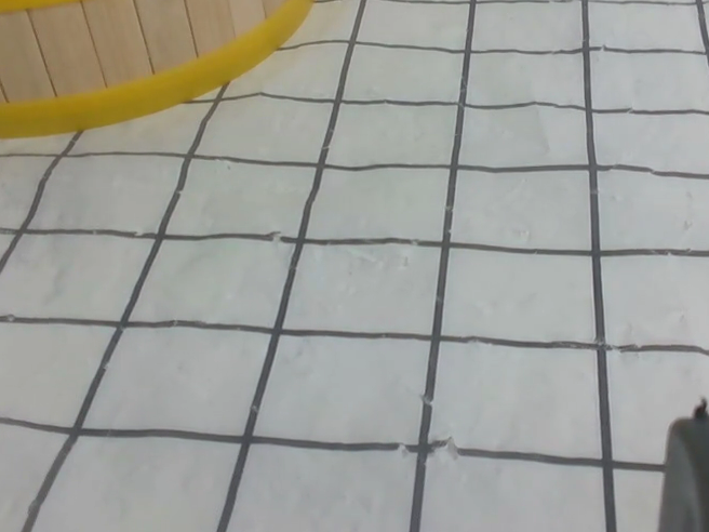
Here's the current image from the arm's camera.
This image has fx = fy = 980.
| the steamer seen at (42,10) range from camera | 35cm. |
| point-to-point distance the point at (80,136)–the steamer seen at (42,10) | 5cm. |
| distance camera to the point at (85,416) | 28cm. |
| the point at (335,5) → the point at (487,435) length | 24cm. |
